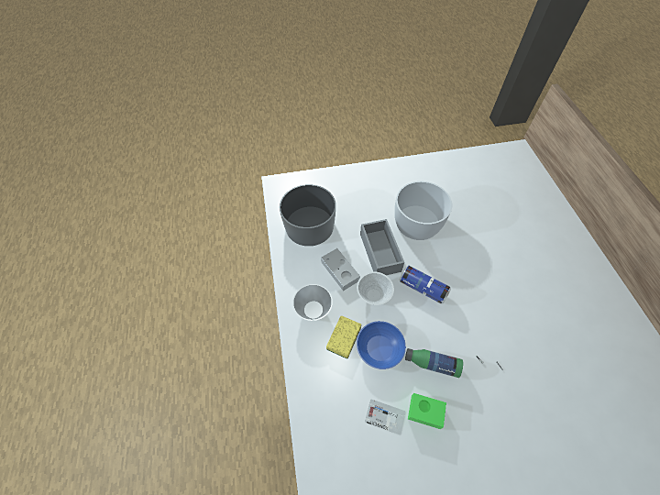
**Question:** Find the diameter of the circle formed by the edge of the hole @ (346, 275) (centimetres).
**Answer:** approx. 2.9 centimeters

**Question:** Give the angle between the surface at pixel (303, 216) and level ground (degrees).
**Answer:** approx. 0°

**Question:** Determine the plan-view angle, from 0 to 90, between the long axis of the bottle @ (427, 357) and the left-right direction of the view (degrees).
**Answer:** approx. 16°

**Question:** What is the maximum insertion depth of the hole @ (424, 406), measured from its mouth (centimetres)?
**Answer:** approx. 1.0 centimeters

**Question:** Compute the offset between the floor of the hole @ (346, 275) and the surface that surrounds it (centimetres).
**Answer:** approx. 0.8 centimeters

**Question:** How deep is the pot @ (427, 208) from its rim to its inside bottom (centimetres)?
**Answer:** approx. 9.8 centimeters

